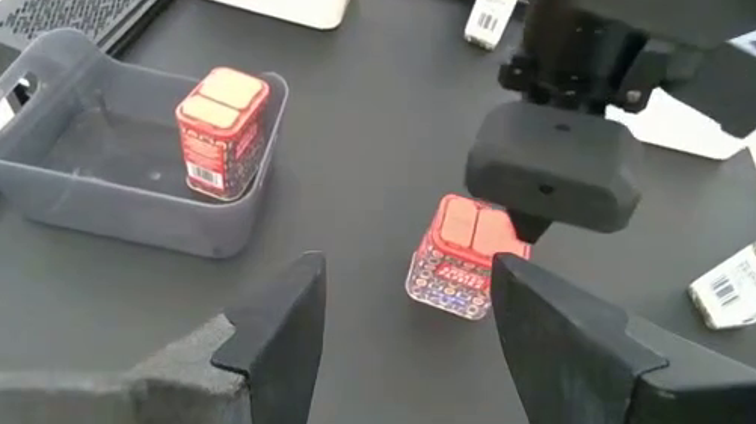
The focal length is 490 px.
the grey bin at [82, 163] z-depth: 405 mm
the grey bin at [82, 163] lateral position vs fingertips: 245 mm to the left
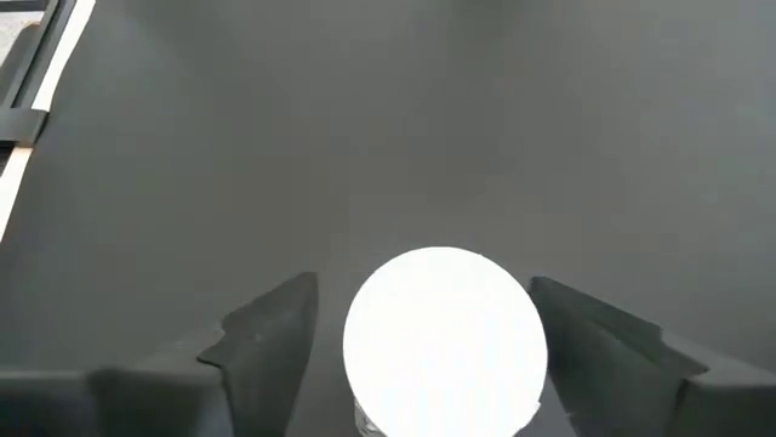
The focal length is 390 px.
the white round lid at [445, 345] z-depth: 85 mm
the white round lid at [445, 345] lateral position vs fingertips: 2 mm to the right
